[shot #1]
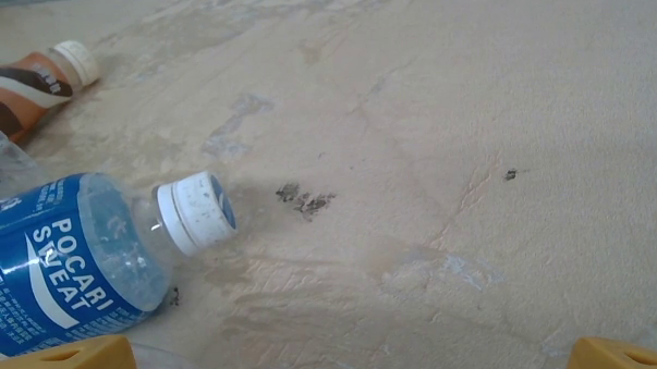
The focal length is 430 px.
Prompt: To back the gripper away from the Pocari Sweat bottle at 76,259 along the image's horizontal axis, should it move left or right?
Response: right

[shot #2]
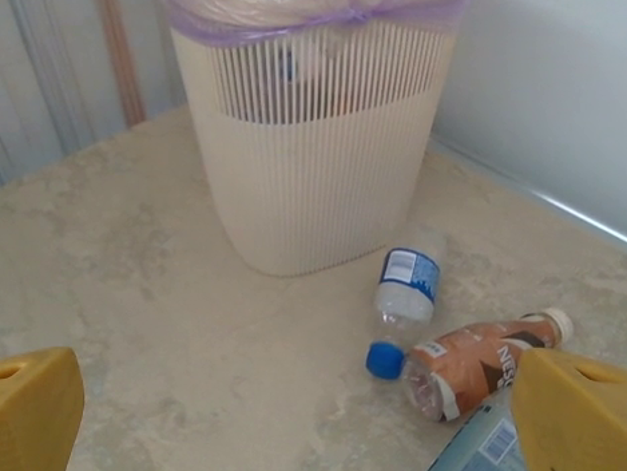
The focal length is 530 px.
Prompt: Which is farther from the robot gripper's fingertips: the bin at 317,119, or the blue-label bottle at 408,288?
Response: the blue-label bottle

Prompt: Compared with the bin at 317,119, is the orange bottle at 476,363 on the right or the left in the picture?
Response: right

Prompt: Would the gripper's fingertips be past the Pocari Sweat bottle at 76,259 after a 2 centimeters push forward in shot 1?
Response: no

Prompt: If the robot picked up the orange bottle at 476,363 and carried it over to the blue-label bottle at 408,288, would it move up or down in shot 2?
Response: up

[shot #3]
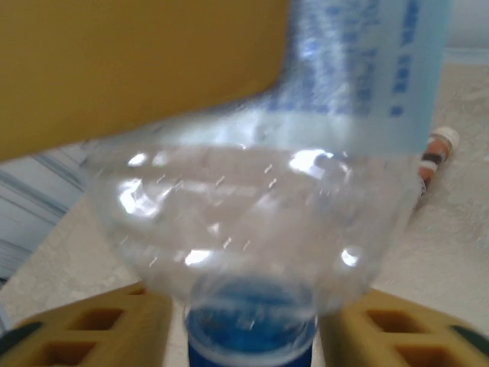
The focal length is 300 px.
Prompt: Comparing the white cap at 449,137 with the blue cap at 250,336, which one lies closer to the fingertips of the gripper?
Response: the blue cap

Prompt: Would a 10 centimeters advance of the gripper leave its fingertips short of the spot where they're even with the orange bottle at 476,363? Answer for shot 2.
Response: yes

